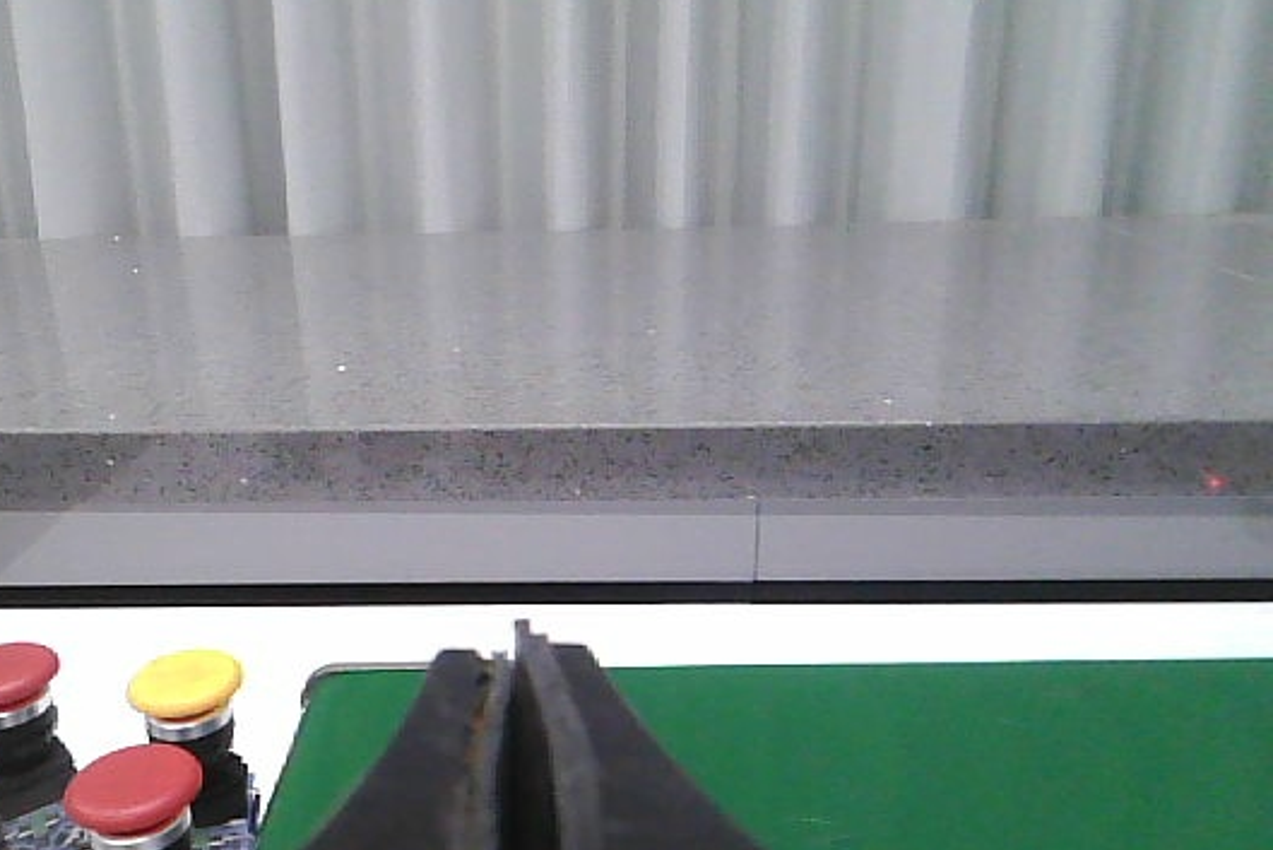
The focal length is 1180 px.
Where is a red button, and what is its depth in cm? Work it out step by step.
Location: (135, 788)
Opposite edges: (66, 791), (198, 791)
Span in pixels = 198 − 66 = 132 px
True span ≈ 3.7 cm
Distance from the camera = focal length × true span / span in pixels = 1180 × 3.7 / 132 = 33.1 cm
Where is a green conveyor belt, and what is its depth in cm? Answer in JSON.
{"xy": [1045, 824], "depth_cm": 31.7}
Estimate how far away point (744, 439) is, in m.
0.560
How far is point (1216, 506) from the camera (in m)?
0.561
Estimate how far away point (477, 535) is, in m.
0.596
